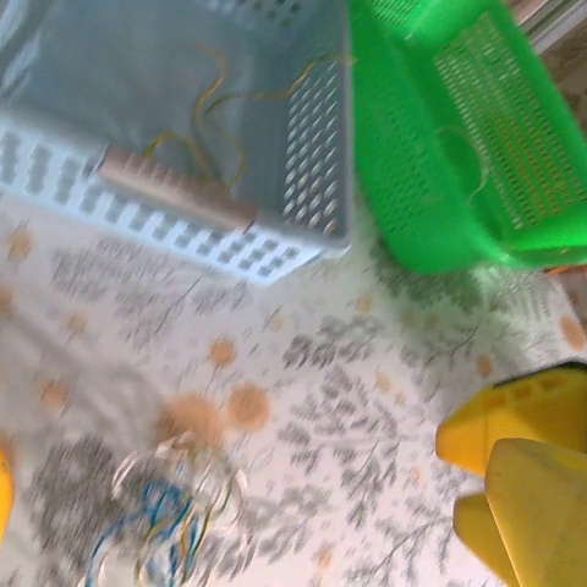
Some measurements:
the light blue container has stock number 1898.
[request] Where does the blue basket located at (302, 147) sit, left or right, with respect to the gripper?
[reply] right
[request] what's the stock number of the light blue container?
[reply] it's 1898
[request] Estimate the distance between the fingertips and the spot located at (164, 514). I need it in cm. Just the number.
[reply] 18.1
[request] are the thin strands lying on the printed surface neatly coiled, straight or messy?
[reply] messy
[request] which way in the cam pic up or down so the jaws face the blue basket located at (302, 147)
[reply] up
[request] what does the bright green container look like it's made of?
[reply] molded plastic
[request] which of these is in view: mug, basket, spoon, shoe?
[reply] basket
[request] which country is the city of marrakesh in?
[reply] marrakesh is in morocco.
